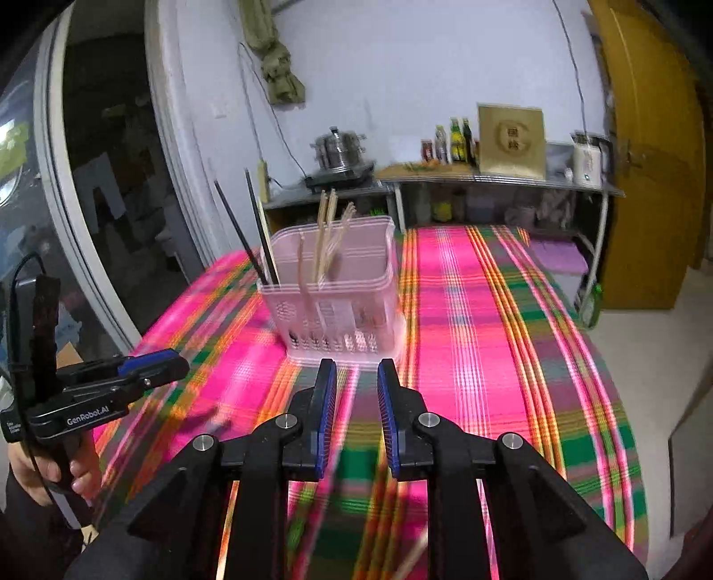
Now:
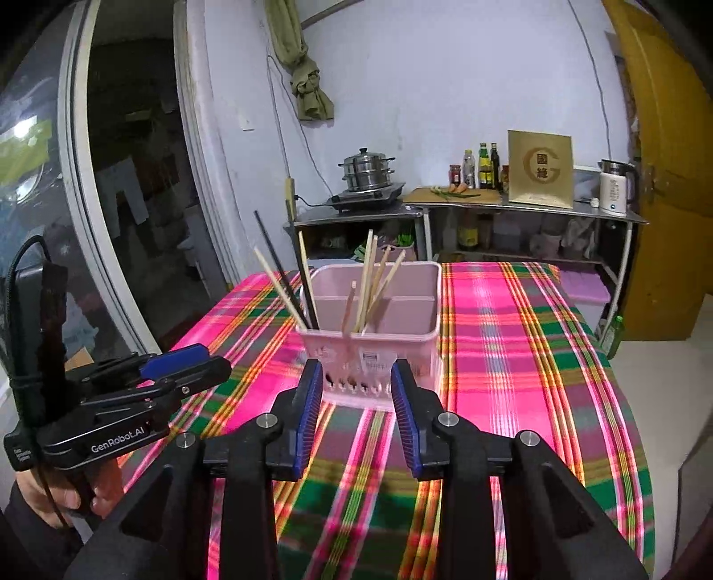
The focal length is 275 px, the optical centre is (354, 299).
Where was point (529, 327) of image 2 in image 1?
[495, 287]
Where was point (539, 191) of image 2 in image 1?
[511, 163]
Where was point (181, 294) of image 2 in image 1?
[162, 286]
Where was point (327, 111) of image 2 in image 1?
[298, 94]
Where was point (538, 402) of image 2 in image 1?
[505, 358]
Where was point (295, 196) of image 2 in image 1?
[268, 179]
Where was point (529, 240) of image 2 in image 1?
[503, 213]
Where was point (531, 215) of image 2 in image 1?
[505, 188]
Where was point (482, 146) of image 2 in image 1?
[454, 122]
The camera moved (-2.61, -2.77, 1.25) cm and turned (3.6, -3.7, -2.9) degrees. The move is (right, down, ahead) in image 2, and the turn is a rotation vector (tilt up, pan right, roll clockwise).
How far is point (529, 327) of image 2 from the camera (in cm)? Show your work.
Match in image 1: (495, 287)
Lens distortion: too large to triangulate
Depth ~ 36.1 cm
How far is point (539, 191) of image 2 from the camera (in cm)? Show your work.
Match in image 1: (511, 163)
Lens distortion: too large to triangulate
Depth ~ 87.1 cm
